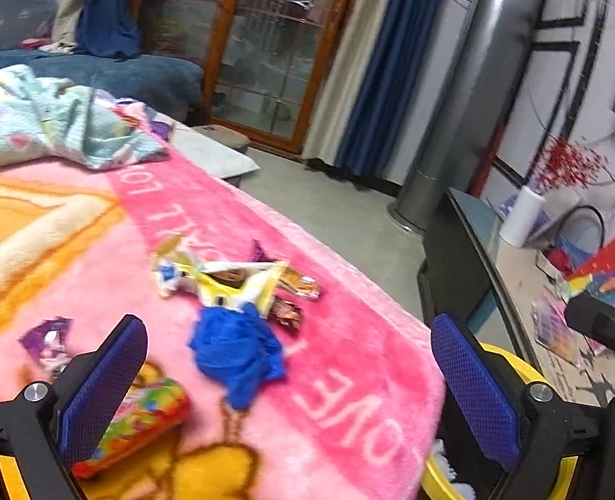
1. Looking at this photo, is the spot at (296, 20) or the spot at (32, 141) farther from where the picture was taken?
the spot at (296, 20)
2. Depth of the spot at (255, 51) from the viewer? (in m) Roughly is fine.
about 2.23 m
3. Find the fluffy pink blanket and give the pixel.
(342, 408)
4. What distance separates the crumpled blue cloth scrap from the camera? (in m) Roughly is fine.
about 0.23 m
